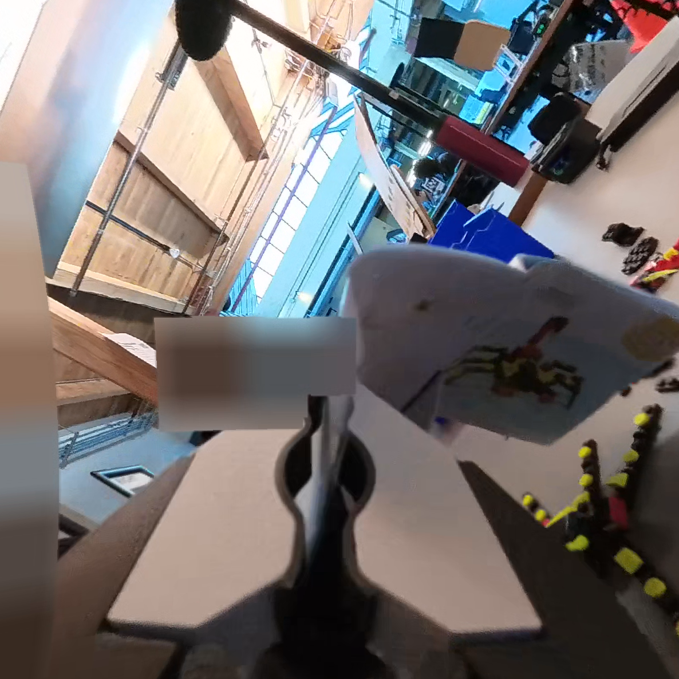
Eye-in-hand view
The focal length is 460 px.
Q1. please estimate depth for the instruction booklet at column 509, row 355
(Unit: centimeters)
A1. 21.8 centimeters.

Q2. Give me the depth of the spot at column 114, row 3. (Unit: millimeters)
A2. 2430 millimeters.

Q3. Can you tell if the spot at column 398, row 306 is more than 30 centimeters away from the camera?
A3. No.

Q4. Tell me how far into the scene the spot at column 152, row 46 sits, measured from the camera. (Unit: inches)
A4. 101.5 inches.

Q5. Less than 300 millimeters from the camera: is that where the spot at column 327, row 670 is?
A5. Yes.

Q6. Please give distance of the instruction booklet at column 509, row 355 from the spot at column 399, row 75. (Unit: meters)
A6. 5.813 meters.

